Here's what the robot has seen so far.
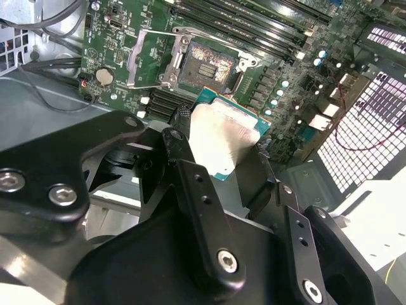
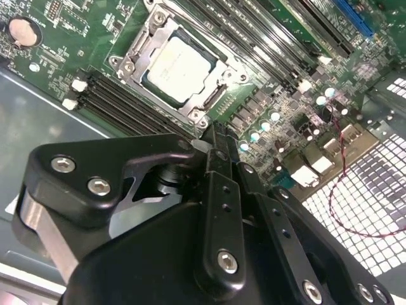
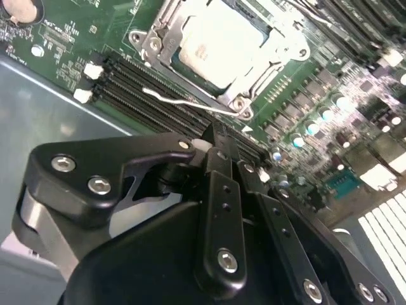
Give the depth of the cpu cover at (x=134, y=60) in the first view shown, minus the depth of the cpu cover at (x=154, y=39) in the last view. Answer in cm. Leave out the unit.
9.8
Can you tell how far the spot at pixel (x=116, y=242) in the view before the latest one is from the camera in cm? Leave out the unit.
6.2
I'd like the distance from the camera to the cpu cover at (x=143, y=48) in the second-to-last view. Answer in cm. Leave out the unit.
19.8
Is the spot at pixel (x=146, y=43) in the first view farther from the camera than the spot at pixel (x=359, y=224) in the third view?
yes
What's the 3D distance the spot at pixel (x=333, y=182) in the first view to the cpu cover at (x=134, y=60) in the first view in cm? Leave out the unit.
25.0
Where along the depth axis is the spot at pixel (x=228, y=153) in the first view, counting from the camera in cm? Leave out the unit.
14.5
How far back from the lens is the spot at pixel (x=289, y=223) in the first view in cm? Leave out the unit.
8.9
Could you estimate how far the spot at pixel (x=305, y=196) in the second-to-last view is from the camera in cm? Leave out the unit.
24.2
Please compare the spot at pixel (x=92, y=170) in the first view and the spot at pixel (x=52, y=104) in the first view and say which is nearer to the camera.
spot at pixel (x=92, y=170) in the first view
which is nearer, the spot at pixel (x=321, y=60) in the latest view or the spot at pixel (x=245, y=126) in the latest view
spot at pixel (x=321, y=60) in the latest view
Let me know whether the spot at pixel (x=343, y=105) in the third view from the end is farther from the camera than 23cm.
yes
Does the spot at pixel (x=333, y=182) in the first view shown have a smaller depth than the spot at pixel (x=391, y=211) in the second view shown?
no
